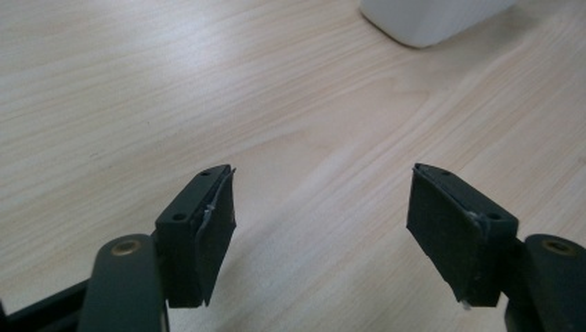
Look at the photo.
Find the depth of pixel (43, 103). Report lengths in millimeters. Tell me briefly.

Relative to the camera, pixel (43, 103) sits at a depth of 157 millimeters.

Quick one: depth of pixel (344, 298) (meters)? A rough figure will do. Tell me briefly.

The distance from the camera to pixel (344, 298) is 0.12 meters.

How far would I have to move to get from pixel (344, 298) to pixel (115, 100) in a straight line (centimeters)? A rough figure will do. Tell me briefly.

The segment joining pixel (344, 298) and pixel (115, 100) has a length of 15 centimeters.

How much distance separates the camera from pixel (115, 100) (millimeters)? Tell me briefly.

In this image, the depth of pixel (115, 100) is roughly 163 millimeters.

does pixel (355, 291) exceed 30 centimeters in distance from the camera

no

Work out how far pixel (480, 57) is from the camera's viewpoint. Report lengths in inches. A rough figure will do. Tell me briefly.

The estimated depth of pixel (480, 57) from the camera is 9 inches.

